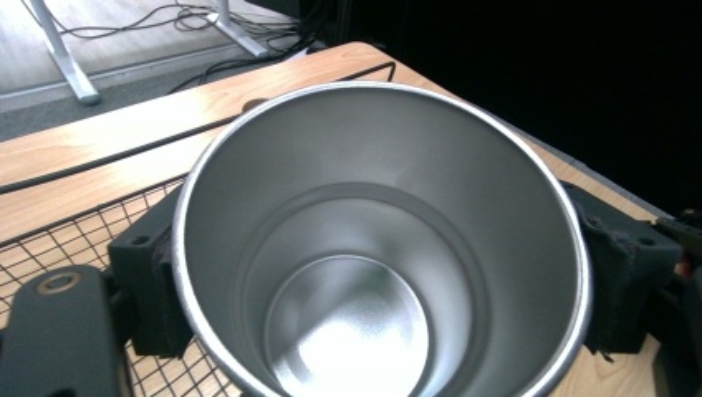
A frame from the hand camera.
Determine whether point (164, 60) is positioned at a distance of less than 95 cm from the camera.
Nope
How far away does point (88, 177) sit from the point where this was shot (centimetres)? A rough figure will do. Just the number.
33
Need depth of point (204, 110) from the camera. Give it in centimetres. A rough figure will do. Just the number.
42
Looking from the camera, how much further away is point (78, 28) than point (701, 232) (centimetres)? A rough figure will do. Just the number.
156
